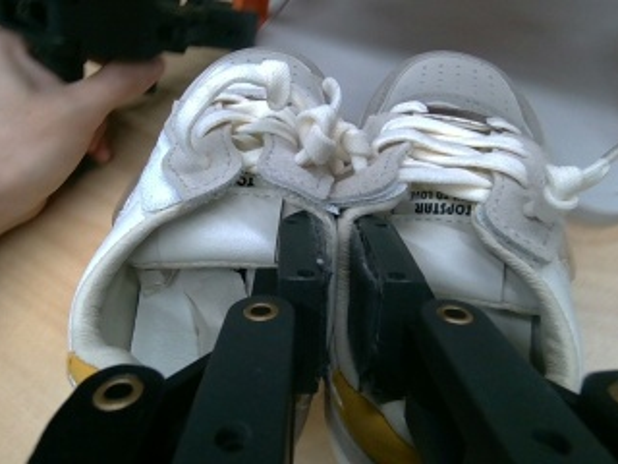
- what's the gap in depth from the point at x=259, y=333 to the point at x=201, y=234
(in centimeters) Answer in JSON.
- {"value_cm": 4.4}
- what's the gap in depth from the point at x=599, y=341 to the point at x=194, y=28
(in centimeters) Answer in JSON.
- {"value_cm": 4.3}
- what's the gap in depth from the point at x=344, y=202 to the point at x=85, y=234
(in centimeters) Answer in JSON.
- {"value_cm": 12.2}
